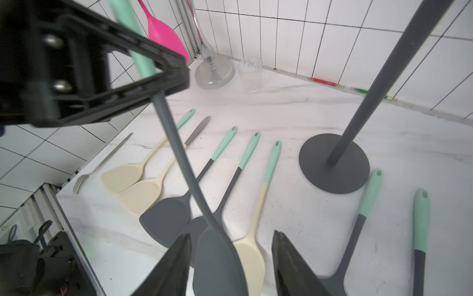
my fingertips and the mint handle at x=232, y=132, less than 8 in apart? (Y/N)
N
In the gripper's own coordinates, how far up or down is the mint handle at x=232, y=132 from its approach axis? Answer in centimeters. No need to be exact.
down 8
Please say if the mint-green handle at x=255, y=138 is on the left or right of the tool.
right
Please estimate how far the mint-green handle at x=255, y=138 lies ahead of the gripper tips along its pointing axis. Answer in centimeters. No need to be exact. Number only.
34
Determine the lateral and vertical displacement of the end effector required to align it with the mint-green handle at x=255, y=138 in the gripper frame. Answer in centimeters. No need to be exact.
right 6 and down 9
